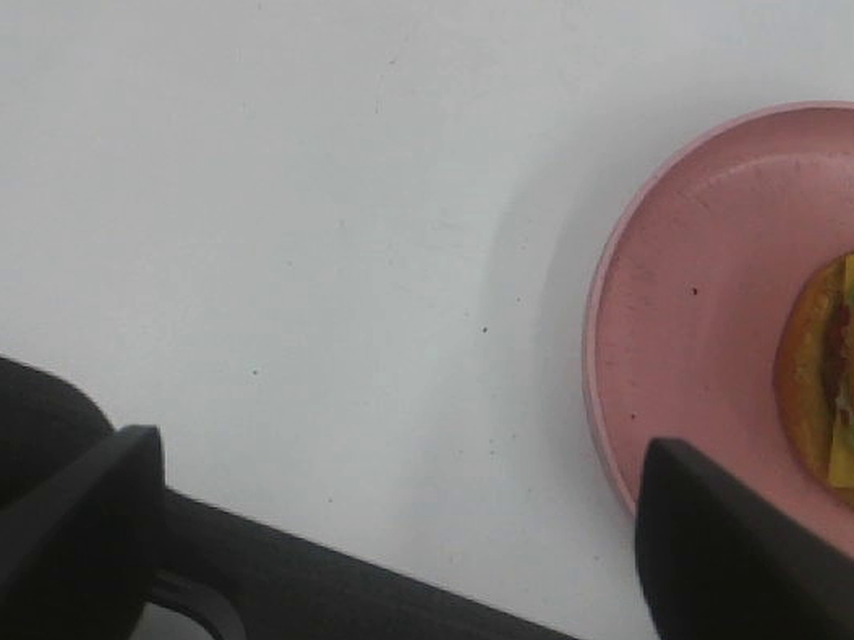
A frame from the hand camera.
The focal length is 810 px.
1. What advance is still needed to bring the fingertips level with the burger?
12.7 cm
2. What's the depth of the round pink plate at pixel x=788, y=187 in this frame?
32.9 cm
